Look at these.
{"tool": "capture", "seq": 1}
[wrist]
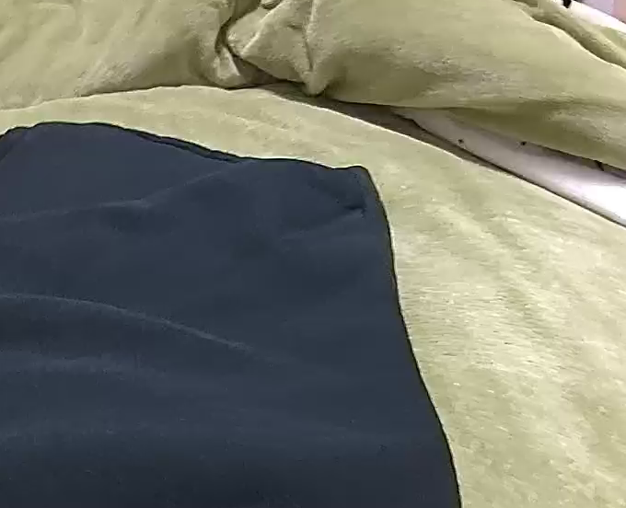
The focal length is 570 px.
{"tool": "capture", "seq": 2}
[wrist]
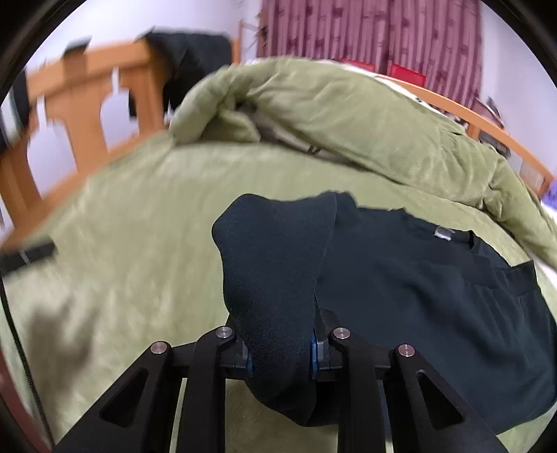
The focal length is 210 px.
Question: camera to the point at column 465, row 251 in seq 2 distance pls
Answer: 0.249 metres or so.

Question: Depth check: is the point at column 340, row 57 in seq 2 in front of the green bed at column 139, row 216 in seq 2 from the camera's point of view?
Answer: No

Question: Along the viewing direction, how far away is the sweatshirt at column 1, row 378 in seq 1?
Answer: Somewhere near 0.148 metres.

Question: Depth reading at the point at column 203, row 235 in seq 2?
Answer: Roughly 0.274 metres from the viewpoint.

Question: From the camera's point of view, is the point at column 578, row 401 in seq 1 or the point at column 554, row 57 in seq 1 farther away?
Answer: The point at column 554, row 57 in seq 1 is the farther one.

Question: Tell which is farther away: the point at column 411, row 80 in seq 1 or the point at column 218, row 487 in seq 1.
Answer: It's the point at column 411, row 80 in seq 1.

